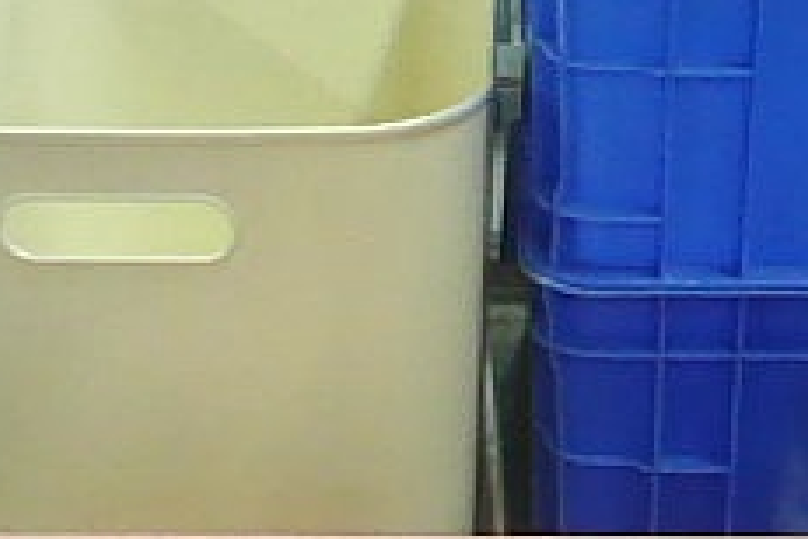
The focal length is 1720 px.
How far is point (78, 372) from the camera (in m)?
0.607
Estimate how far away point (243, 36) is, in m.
0.915
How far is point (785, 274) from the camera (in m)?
0.612
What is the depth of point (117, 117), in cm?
92.4
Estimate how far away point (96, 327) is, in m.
0.598
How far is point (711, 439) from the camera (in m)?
0.651
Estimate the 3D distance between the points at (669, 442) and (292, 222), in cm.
17.0
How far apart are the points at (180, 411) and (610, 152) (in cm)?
17.9
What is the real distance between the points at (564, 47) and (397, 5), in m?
0.338
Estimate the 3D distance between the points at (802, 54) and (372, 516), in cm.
22.9
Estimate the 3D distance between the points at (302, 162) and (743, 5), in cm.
15.6
